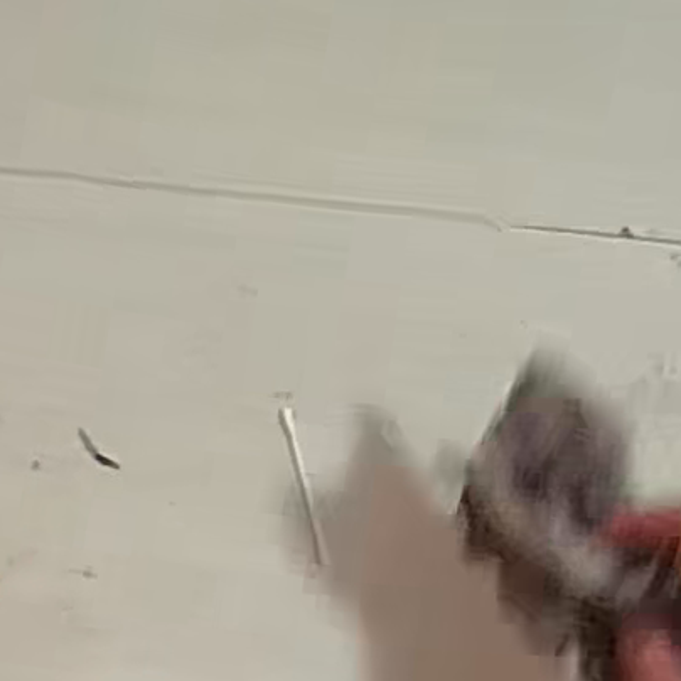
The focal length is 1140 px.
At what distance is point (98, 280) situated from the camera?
0.528m

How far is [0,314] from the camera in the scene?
0.516 m

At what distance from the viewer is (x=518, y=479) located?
1.347 ft

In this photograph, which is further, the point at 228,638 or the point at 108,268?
the point at 108,268

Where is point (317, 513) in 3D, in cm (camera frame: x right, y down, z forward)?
(-1.0, 7.5, 49.4)

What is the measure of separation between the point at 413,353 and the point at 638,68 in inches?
8.85

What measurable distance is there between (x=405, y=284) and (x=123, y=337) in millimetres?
132

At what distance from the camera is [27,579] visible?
1.527 ft

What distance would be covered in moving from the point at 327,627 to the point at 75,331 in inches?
6.94

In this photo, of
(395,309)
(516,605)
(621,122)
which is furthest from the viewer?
(621,122)

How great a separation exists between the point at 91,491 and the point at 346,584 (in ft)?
0.387

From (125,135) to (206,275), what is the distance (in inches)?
7.87

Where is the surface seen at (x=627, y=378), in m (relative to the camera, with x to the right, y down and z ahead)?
(0.130, 0.018, 0.529)

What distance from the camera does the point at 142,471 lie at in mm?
492

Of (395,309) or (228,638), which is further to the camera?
(395,309)

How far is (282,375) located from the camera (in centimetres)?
51.7

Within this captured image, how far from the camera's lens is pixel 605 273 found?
55.1 cm

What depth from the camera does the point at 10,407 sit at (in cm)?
49.7

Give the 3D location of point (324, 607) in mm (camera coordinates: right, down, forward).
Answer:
(-7, 116, 486)

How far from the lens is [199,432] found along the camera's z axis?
1.652 ft

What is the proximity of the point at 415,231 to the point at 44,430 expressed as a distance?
194 mm

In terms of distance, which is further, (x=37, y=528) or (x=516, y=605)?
(x=37, y=528)

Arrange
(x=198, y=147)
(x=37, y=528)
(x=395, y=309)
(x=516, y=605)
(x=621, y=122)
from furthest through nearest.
(x=198, y=147)
(x=621, y=122)
(x=395, y=309)
(x=37, y=528)
(x=516, y=605)
